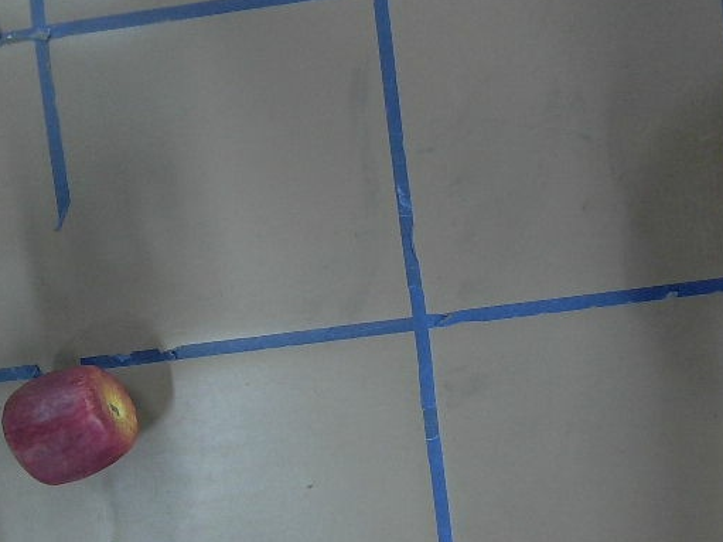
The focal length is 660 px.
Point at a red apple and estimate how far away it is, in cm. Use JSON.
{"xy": [68, 422], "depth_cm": 42.4}
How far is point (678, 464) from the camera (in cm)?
46.9
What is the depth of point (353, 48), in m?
0.458
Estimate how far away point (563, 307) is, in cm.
46.4
